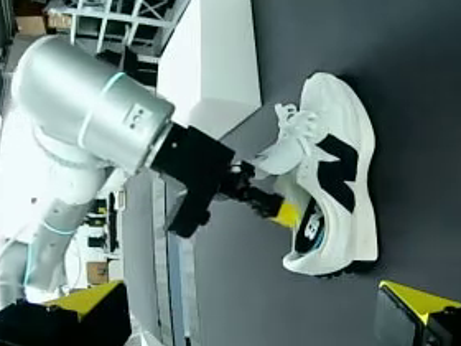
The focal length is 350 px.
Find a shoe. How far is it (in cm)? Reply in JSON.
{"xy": [321, 152], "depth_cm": 44.0}
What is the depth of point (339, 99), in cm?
46.1
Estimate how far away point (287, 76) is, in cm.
65.3
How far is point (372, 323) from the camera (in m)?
0.422
